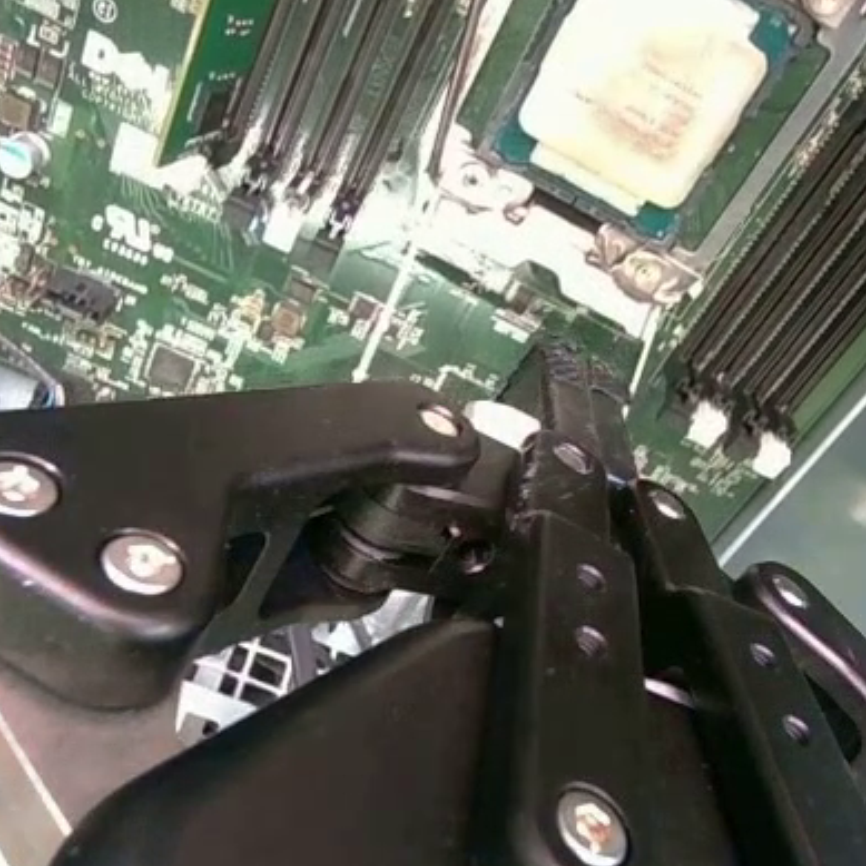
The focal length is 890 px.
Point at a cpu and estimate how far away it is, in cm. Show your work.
Position in the image: (651, 79)
Edge pixels: (557, 32), (730, 134)
Apparent span = sqrt((730 - 557)**2 + (134 - 32)**2) = 201 px
Physical span ~ 4.3 cm
Distance from the camera = focal length * physical span / apparent span = 890 * 4.3 / 201 = 19.0 cm
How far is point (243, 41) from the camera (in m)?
0.179
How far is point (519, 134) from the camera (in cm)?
19.6
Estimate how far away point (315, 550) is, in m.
0.109
